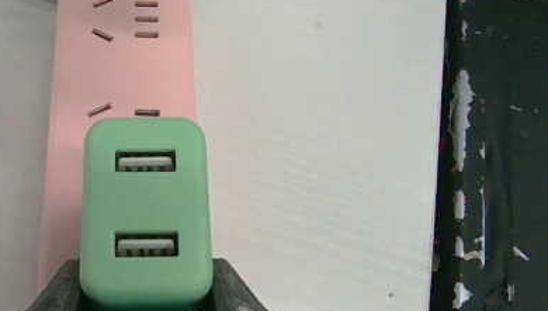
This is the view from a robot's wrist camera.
- Roughly how far is the spot at (274,307) from the spot at (467,189) in the actual scene (cm)?
- 9 centimetres
- the camera and the spot at (179,232) more than 8 centimetres apart? True or false?
- true
- Depth estimate for the spot at (79,30), please. [cm]
- 19 centimetres
- distance from camera to the spot at (321,203) (cm)?
- 22 centimetres
- Tell me how far it is between the spot at (534,38) and the spot at (79,30). [cm]
- 19 centimetres
- Depth check: which is nearer the camera, the spot at (467,189) or the spot at (534,38)?
- the spot at (467,189)
